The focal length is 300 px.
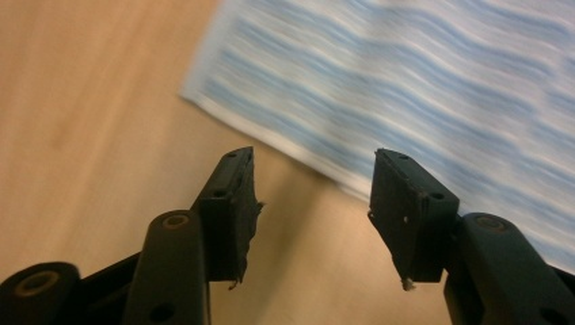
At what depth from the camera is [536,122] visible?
0.158 meters

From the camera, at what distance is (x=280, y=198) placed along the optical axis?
0.544ft

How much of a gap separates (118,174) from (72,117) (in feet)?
0.141

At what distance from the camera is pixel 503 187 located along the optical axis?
15.9 cm

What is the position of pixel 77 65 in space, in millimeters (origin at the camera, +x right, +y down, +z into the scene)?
(-121, -56, 168)

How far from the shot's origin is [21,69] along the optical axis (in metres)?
0.170

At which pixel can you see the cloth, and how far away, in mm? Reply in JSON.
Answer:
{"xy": [421, 87], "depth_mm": 161}

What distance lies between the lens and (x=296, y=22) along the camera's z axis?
0.162m

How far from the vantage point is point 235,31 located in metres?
0.164

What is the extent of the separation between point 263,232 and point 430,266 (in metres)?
0.104

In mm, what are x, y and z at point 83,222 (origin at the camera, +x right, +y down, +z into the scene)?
(-120, 35, 172)

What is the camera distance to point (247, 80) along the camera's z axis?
6.46 inches

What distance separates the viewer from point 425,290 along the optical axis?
0.164 metres

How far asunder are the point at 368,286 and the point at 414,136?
8.8cm

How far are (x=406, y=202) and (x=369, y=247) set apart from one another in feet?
0.304
